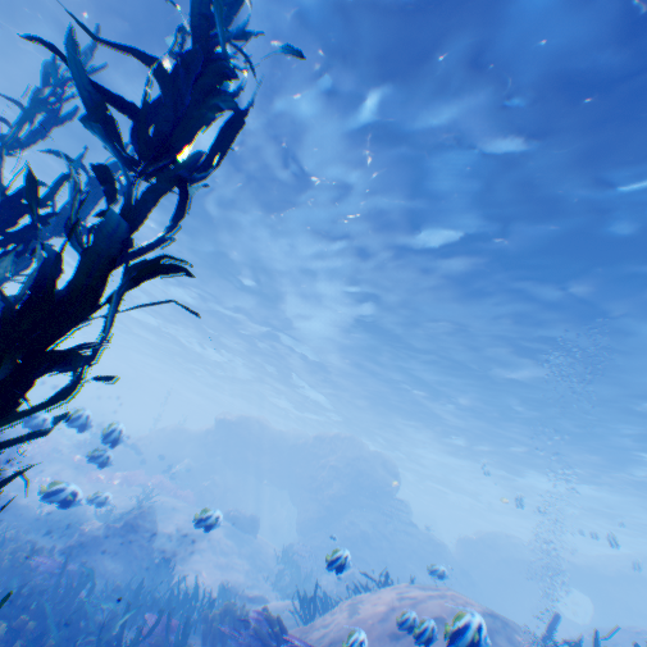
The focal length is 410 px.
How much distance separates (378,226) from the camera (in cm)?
1337

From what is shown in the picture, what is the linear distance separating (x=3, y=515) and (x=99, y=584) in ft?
14.9

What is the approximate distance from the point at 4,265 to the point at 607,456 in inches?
1087

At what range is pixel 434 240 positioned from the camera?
12914 millimetres

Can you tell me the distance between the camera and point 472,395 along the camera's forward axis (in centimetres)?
2203

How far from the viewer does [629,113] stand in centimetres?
792

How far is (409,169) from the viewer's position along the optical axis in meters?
11.0

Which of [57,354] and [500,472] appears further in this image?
[500,472]

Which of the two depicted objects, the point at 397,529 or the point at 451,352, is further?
the point at 397,529

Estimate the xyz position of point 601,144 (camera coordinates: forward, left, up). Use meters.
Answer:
(8.58, -5.79, 3.71)

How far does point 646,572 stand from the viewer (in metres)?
27.2

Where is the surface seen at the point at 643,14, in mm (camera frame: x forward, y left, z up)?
(6683, -5141, 4935)

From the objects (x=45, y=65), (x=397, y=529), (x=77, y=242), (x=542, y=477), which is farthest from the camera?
(x=542, y=477)

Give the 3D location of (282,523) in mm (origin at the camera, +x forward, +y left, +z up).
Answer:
(36251, 3648, -18013)

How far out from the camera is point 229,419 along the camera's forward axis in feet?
95.5

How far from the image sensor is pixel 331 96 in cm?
1009

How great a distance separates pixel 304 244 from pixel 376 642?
40.9 feet

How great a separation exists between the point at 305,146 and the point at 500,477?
33197mm

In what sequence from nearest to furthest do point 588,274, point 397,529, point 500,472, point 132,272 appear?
point 132,272, point 588,274, point 397,529, point 500,472

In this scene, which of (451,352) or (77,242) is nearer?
(77,242)

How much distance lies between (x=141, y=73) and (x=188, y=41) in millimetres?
2297

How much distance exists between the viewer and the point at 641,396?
15.9 metres

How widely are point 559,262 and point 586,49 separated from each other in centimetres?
574
